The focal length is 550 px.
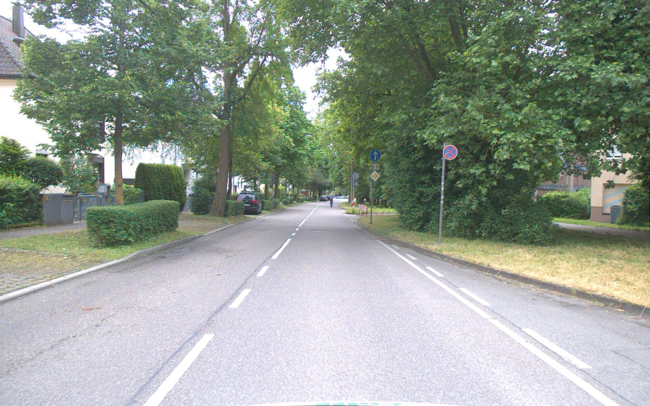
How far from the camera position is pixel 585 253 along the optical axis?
44.4 ft

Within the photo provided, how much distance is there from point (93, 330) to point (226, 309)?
1809 millimetres

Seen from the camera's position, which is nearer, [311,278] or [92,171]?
[311,278]

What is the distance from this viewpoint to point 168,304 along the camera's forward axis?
784cm

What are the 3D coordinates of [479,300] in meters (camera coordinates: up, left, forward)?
(-1.49, -2.30, 8.44)

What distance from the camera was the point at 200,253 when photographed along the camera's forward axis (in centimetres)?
1489

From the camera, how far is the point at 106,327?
6499 mm

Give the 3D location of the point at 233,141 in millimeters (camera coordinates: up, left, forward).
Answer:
(3141, 5509, 31026)

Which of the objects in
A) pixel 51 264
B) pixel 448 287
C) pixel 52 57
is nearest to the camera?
pixel 448 287

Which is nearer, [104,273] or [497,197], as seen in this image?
[104,273]

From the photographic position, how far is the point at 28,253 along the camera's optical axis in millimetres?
12390

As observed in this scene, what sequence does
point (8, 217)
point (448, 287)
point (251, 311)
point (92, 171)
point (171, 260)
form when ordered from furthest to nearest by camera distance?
point (92, 171) > point (8, 217) > point (171, 260) > point (448, 287) > point (251, 311)

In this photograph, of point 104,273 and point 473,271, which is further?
point 473,271

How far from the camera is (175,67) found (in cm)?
1813

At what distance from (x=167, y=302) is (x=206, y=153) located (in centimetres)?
2806

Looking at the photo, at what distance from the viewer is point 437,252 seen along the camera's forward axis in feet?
50.5

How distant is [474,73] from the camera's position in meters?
18.4

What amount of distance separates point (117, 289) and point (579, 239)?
15873 mm

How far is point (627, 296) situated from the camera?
824 cm

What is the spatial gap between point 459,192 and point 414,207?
5.95ft

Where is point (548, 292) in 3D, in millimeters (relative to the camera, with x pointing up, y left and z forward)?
(-1511, -3705, 9296)

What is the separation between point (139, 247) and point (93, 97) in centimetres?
401

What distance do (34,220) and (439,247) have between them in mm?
14483
